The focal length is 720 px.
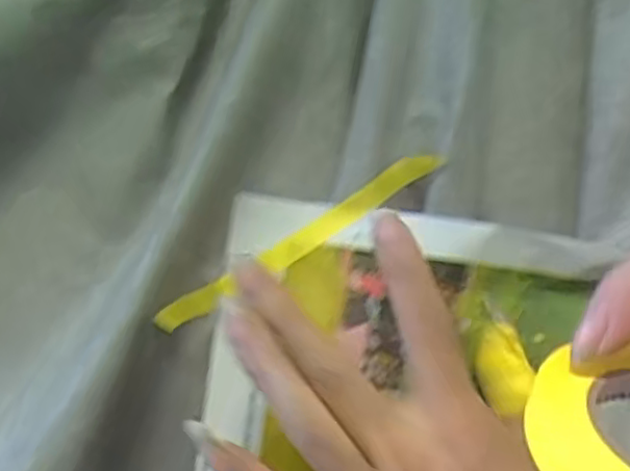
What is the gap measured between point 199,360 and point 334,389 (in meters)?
0.074

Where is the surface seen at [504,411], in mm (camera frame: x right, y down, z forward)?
(73, 68, 279)

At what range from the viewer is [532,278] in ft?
1.023

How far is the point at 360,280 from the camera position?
299 millimetres

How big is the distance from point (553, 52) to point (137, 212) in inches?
8.16

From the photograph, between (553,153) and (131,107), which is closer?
(131,107)

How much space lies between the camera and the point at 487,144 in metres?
0.320

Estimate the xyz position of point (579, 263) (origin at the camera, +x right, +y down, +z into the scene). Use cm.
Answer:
(11.3, 1.2, 30.9)

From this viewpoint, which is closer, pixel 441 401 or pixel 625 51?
pixel 441 401

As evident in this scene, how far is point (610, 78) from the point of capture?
12.76 inches

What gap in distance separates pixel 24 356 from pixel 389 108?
0.182 metres

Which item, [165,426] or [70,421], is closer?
[70,421]

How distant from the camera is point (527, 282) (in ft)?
1.016

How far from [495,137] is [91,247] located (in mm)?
184

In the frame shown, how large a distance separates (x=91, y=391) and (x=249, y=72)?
0.142 metres

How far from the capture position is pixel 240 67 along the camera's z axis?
0.304 m

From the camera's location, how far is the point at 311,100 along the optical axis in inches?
12.40

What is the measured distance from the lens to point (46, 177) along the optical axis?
0.296 meters

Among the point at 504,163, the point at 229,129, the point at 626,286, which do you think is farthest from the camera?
the point at 504,163

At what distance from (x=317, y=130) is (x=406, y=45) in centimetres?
5.3

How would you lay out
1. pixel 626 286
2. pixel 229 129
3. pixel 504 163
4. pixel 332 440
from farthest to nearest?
1. pixel 504 163
2. pixel 229 129
3. pixel 332 440
4. pixel 626 286

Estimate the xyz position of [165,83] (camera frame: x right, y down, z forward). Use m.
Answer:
(-0.062, -0.063, 0.300)

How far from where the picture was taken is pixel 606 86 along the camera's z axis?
324 millimetres
